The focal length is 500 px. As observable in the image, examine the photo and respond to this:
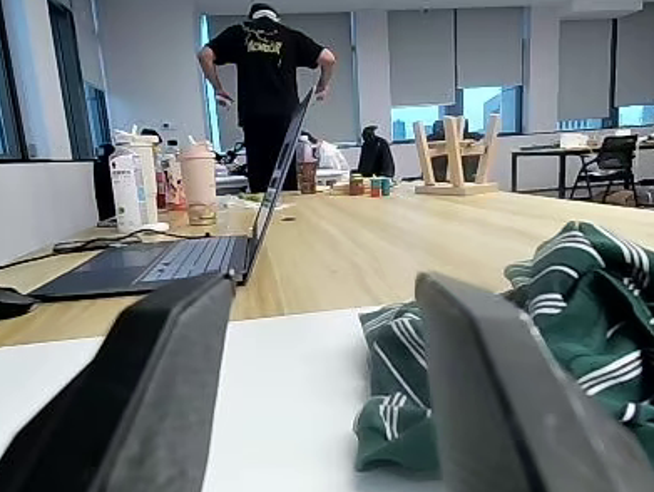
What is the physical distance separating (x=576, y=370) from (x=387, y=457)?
0.083 metres

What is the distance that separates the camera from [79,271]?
1.917 feet

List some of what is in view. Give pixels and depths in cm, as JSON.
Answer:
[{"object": "laptop", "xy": [193, 258], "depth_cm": 59.2}, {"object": "T-shirt", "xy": [597, 340], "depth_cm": 22.1}]

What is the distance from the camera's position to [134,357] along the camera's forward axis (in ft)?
0.217

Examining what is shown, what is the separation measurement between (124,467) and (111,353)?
0.016m

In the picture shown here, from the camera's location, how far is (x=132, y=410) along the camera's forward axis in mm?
60

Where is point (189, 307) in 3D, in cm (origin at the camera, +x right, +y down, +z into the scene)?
(-2.1, 0.9, 7.6)

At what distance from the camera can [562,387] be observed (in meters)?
0.064

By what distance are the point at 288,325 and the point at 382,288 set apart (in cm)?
15.1

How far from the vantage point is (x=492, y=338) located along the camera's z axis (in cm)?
7.0

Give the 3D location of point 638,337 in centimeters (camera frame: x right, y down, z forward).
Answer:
(12.7, 3.7, 21.5)

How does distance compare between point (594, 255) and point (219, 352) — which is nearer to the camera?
point (219, 352)

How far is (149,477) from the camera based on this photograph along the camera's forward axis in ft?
0.206

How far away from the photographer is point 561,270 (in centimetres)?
23.5

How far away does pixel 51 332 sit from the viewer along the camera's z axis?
1.317ft

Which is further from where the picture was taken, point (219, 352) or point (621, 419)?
point (621, 419)

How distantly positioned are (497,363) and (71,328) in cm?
41.2
